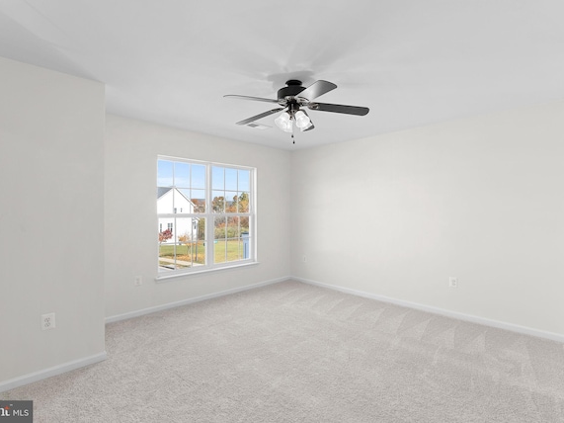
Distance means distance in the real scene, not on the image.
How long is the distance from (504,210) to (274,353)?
299cm

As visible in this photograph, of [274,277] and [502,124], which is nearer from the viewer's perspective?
[502,124]

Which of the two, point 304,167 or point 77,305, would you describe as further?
point 304,167

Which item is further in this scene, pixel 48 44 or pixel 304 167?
pixel 304 167

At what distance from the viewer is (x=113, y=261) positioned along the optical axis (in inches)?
149

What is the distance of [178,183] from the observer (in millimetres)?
4547

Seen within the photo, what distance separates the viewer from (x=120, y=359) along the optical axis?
2824 millimetres

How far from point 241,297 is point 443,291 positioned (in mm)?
2802

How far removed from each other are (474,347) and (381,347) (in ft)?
3.00

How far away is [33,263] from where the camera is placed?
249 cm

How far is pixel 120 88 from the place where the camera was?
2954mm

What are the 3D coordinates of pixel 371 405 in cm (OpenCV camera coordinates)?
(62, 134, 219)

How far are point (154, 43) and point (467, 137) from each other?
11.7 feet

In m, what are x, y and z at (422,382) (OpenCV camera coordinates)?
(1.09, 1.34, 2.47)

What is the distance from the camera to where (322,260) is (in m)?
5.49

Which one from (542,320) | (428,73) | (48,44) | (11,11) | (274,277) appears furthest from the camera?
(274,277)

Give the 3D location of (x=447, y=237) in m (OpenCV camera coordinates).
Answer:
(2.12, 0.34, 4.05)

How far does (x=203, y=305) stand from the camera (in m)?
4.38

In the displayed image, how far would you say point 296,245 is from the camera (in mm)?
5911

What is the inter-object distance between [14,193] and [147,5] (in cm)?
177

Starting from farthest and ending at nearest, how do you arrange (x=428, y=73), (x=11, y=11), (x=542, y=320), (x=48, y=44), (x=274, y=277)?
(x=274, y=277), (x=542, y=320), (x=428, y=73), (x=48, y=44), (x=11, y=11)

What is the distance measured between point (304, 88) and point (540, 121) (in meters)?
2.71

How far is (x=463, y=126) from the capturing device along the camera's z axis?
12.7ft
